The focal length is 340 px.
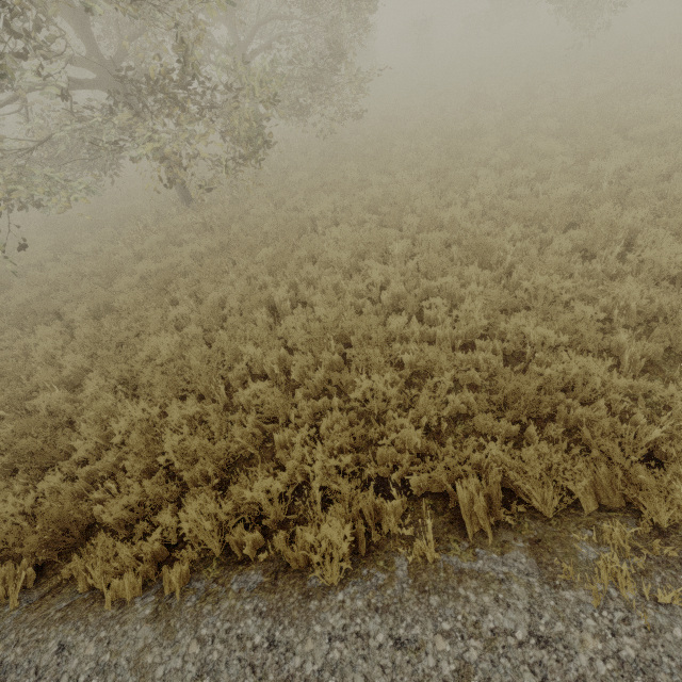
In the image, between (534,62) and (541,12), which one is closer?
(534,62)

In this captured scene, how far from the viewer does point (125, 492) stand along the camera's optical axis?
13.5ft

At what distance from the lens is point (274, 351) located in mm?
5641

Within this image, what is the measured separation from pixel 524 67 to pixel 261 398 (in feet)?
72.0

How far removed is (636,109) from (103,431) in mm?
15490

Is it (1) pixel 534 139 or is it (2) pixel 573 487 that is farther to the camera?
(1) pixel 534 139

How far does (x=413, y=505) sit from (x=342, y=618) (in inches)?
52.3

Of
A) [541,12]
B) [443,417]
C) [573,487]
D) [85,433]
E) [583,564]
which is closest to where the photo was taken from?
[583,564]

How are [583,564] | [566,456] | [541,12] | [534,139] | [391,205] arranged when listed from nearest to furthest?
[583,564] → [566,456] → [391,205] → [534,139] → [541,12]

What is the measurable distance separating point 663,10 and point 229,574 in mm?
31784

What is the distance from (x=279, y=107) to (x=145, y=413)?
465 inches

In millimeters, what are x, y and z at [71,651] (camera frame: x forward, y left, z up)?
(2994, 2363, -2727)

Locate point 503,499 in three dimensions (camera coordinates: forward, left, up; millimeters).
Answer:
(3568, -1701, -1656)

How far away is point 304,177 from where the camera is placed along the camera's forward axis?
11.9 m

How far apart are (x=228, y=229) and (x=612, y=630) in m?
9.95

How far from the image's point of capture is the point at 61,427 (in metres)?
5.81

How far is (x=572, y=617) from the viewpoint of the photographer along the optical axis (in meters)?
2.44

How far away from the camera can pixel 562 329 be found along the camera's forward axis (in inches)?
181

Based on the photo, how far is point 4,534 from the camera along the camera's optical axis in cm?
413

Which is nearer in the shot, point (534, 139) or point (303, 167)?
point (534, 139)

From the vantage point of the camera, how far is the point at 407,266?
6617 millimetres

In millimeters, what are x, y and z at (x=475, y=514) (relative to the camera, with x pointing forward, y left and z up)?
(3303, -1306, -1677)

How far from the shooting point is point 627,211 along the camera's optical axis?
603cm
